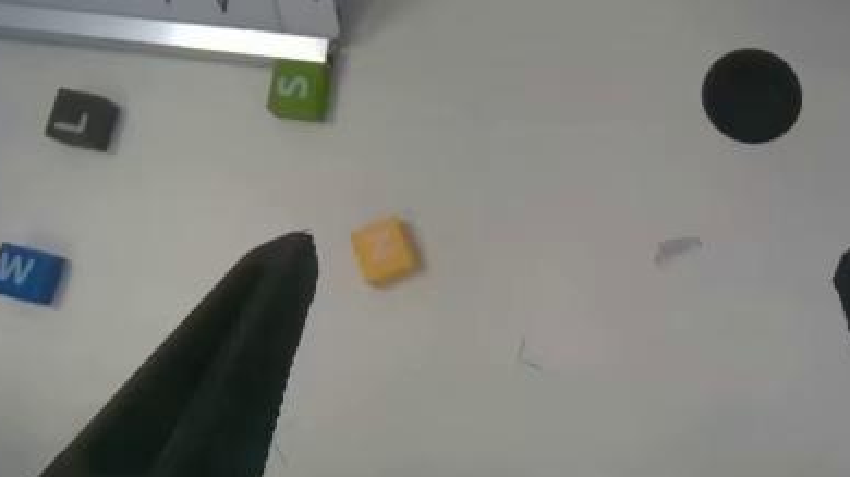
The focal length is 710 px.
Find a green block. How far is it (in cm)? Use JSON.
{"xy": [299, 88], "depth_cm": 40.7}
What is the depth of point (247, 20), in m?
0.410
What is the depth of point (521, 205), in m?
0.413
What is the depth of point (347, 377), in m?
0.400
